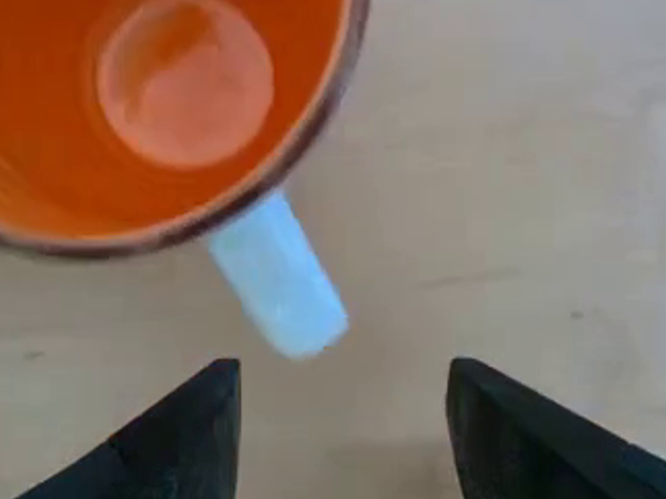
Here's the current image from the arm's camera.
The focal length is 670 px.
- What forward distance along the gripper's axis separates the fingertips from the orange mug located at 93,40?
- 0.091 metres or so.
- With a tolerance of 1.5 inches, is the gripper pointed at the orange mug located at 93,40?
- no
